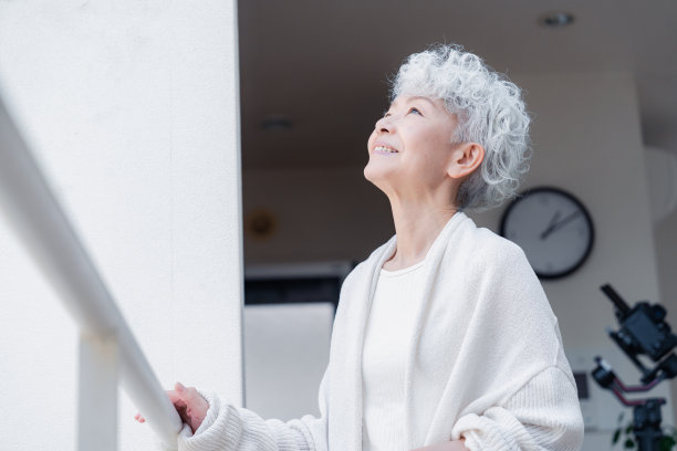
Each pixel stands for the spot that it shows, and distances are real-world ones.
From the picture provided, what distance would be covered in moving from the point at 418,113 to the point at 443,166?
0.36ft

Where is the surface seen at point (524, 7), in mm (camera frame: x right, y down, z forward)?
(727, -852, 3592)

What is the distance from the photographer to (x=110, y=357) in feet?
2.65

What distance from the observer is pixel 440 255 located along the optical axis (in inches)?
57.3

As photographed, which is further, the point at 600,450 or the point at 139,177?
the point at 600,450

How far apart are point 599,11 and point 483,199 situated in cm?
234

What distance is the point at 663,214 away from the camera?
4.84 meters

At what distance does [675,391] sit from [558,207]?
206 centimetres

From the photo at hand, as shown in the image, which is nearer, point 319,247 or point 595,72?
point 595,72

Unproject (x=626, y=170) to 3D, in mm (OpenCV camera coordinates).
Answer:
(1349, -256, 4312)

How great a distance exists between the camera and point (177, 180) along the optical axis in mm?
1875

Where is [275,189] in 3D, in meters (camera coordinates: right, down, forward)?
(-0.40, -0.23, 5.83)

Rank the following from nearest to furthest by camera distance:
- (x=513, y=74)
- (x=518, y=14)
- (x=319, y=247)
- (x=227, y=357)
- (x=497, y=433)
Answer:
(x=497, y=433) < (x=227, y=357) < (x=518, y=14) < (x=513, y=74) < (x=319, y=247)

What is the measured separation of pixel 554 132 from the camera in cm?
433

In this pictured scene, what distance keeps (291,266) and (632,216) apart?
92.3 inches

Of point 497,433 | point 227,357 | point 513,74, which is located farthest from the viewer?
point 513,74

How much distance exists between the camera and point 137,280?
5.99 ft

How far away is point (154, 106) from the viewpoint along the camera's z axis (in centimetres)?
191

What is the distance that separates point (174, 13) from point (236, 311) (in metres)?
0.64

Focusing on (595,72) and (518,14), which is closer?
(518,14)

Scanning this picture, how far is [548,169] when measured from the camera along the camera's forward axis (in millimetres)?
4289

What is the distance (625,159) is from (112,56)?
3.01 metres

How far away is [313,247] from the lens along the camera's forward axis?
585cm
